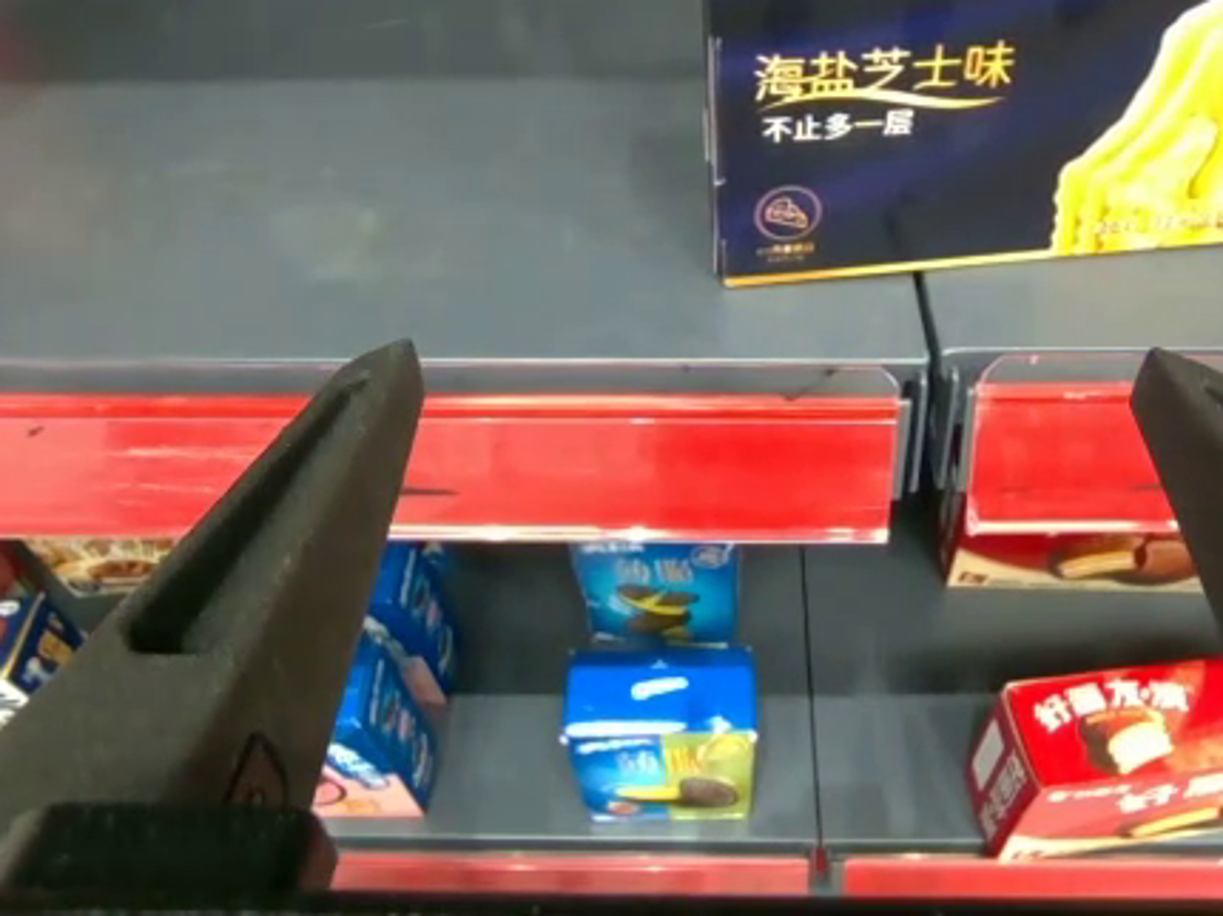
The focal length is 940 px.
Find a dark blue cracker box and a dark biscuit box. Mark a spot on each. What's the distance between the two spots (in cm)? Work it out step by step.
Dark blue cracker box: pixel (661, 732), depth ≈ 45.7 cm
Dark biscuit box: pixel (1042, 75), depth ≈ 21.7 cm
Gap in the image plane ≈ 26.1 cm
Depth gap = 45.7 − 21.7 = 24.0 cm
Straight-line distance = √(gap in the image plane² + depth gap²) = √(26.1² + 24.0²) = 35.5 cm
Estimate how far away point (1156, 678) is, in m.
0.484
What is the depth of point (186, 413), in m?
0.233
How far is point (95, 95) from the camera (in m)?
0.324
